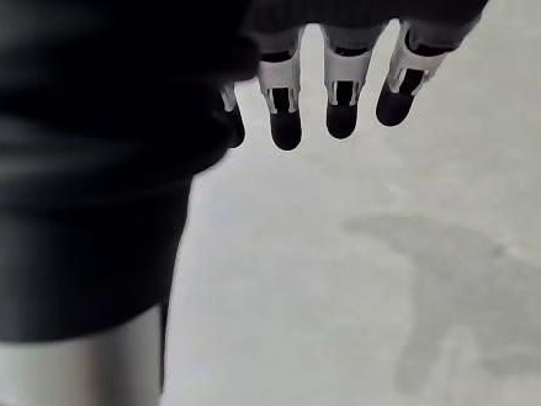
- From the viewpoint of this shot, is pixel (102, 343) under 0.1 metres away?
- yes
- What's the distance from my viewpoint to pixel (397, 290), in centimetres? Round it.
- about 28 centimetres
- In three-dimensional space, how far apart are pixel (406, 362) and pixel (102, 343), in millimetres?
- about 250 millimetres
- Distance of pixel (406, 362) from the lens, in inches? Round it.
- about 10 inches
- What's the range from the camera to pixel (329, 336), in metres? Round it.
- about 0.25 metres
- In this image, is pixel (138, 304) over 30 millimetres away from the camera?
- yes
